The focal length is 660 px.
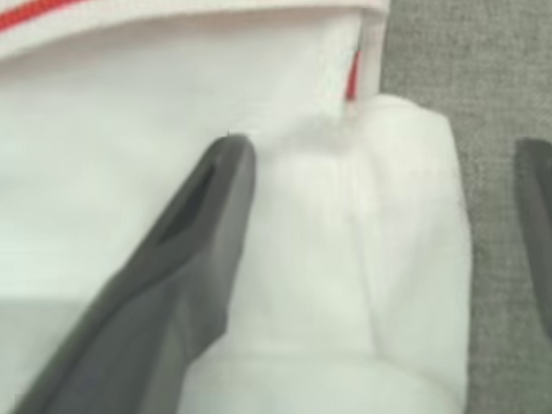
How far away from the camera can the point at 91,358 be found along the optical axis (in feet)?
0.24

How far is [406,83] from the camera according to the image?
0.383 ft

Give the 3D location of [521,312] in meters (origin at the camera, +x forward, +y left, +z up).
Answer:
(0.100, -0.037, -0.016)

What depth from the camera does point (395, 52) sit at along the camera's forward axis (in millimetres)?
120

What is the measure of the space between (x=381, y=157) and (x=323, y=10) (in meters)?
0.03

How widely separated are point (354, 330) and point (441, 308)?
0.01m

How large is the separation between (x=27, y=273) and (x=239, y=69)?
0.04m

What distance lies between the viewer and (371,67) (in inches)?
4.41

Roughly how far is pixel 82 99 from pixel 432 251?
60 mm

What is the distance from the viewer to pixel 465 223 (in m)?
0.10

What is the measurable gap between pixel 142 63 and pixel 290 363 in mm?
52

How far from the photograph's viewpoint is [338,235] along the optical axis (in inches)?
3.99

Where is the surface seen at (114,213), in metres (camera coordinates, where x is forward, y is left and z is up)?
(0.107, 0.025, -0.001)

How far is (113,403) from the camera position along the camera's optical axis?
0.07 metres

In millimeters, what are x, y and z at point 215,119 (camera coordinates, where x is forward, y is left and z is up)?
(109, 10, 14)

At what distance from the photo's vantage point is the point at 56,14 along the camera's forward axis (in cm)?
9.9

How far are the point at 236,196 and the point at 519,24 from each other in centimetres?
6.6

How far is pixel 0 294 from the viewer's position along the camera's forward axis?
0.10 m
